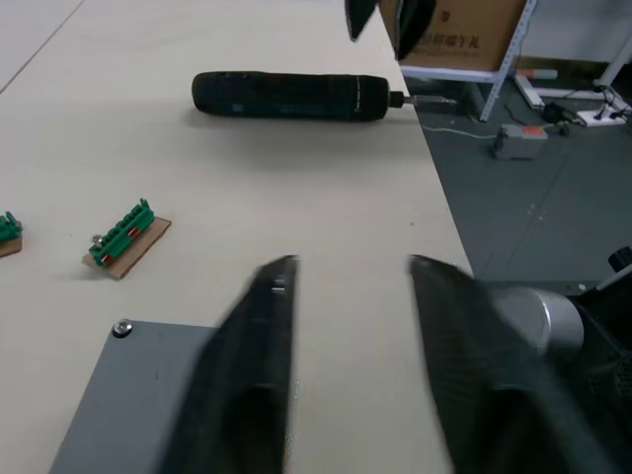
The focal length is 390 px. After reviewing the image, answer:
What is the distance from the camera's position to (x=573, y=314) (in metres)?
0.348

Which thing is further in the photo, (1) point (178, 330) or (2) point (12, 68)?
(2) point (12, 68)

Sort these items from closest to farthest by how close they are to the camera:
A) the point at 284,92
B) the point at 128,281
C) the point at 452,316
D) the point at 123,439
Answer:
the point at 452,316
the point at 123,439
the point at 128,281
the point at 284,92

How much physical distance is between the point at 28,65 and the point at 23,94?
0.189 ft

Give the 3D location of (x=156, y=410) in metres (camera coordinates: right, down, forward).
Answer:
(-0.056, 0.061, 0.134)

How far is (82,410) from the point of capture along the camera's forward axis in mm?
132

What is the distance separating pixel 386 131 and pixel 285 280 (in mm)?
302

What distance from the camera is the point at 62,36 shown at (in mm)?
436

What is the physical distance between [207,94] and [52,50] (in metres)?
0.223

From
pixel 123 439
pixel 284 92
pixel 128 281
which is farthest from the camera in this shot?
pixel 284 92

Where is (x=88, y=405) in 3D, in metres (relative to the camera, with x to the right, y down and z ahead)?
(-0.079, 0.059, 0.133)

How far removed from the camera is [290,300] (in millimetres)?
79

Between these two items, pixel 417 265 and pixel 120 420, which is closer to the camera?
pixel 417 265

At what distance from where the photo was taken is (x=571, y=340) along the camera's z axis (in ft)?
1.104

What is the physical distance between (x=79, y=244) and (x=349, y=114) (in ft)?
0.769

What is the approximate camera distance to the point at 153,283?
0.233 m

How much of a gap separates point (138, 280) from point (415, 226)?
18.9cm

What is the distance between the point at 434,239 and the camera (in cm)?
27.7

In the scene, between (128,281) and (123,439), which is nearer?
(123,439)

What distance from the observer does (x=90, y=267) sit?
23.6cm

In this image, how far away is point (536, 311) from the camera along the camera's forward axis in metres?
0.350

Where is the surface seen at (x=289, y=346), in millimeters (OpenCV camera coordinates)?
(-5, 20, 69)

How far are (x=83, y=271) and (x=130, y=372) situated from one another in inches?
4.83
